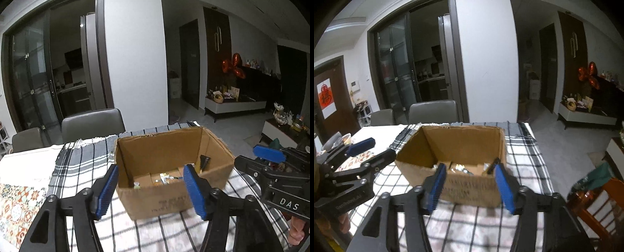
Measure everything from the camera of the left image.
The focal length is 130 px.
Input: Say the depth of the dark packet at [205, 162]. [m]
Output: 0.32 m
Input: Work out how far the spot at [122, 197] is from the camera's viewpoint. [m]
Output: 0.18 m
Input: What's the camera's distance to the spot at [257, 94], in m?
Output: 2.40 m
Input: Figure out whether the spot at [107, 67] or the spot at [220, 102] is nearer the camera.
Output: The spot at [107, 67]
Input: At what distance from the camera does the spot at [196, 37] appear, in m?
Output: 2.17 m
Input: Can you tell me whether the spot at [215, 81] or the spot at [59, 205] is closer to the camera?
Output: The spot at [59, 205]
